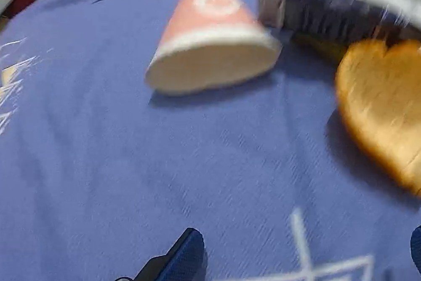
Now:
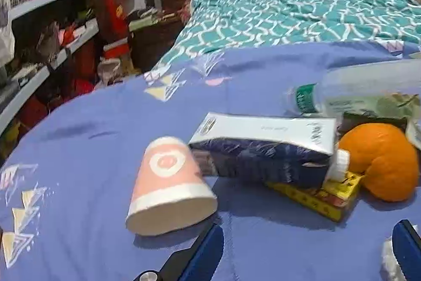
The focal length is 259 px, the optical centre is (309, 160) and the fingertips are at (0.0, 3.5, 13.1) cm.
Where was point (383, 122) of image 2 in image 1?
out of view
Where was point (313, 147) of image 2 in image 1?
[411, 20]
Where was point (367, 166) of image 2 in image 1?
out of view
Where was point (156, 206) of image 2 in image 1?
[203, 46]
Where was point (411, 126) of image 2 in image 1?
out of view
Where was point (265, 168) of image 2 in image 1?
[348, 29]
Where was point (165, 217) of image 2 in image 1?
[206, 67]
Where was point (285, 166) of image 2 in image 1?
[375, 32]
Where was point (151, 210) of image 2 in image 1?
[194, 52]
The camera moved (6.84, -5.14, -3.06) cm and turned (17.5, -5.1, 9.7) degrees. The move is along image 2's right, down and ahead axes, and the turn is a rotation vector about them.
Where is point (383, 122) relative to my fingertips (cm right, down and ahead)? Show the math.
In image 1: out of view, so can't triangulate
Depth by eye ≈ 25.7 cm
Right of the camera ≈ 7.6 cm
Down from the camera ≈ -3.9 cm
Offset = (right, down, depth) - fingertips = (7.6, -3.9, 25.7) - (0.0, 3.5, 13.1) = (7.6, -7.4, 12.6) cm
Would the fingertips close on that exact spot? no
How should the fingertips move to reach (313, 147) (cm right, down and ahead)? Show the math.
In image 1: (411, 20)
Lens distortion: too large to triangulate
Depth by eye ≈ 19.6 cm
Right of the camera = (x - centre x) * depth / focal length = (313 - 309) * 19.6 / 259 = 0.3 cm
Down from the camera = (y - centre y) * depth / focal length = (147 - 160) * 19.6 / 259 = -1.0 cm
Offset = (right, down, depth) - fingertips = (0.3, -1.0, 19.6) - (0.0, 3.5, 13.1) = (0.3, -4.5, 6.5) cm
Would the fingertips close on that exact spot? no
